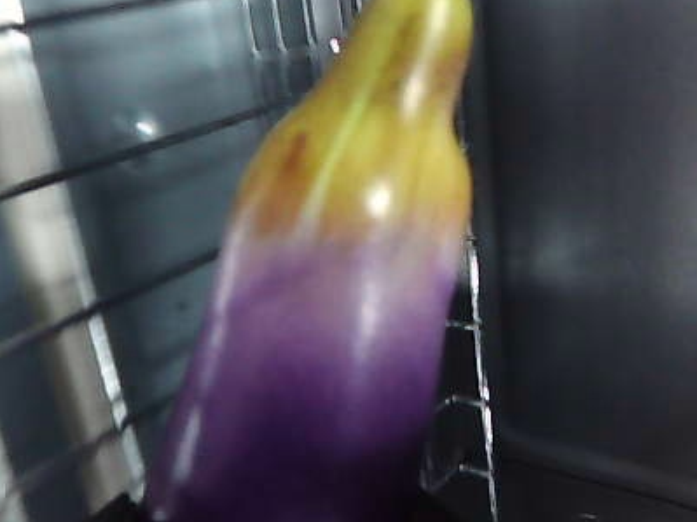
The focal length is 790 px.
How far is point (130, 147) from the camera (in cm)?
20.7
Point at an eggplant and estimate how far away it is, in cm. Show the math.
Location: (320, 419)
Endpoints: (201, 345), (435, 384)
Size in pixels = √((435 - 201)² + (384 - 345)²) = 237 px
Actual size ≈ 3.2 cm
Distance = focal length × actual size / size in pixels = 790 × 3.2 / 237 = 10.7 cm
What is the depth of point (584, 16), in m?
0.233
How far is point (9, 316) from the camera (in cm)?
19.8
